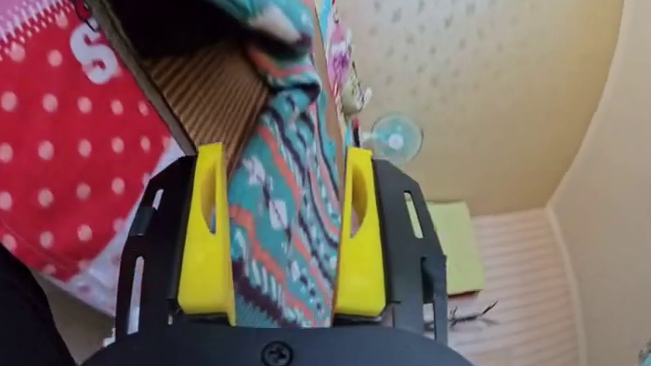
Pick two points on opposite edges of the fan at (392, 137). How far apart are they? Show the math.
Physical size ≈ 34.4 cm
Edge pixels: (376, 122), (413, 158)
Apparent size = √((413 − 376)² + (158 − 122)²) = 52 px
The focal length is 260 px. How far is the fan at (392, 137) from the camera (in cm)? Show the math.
Depth = focal length × physical size / apparent size = 260 × 34.4 / 52 = 172.0 cm
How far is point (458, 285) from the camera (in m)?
1.773
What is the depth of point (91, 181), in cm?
12.3
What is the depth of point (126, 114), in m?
0.146
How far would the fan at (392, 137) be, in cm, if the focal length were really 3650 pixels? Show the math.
Depth = focal length × physical size / apparent size = 3650 × 34.4 / 52 = 2414.6 cm
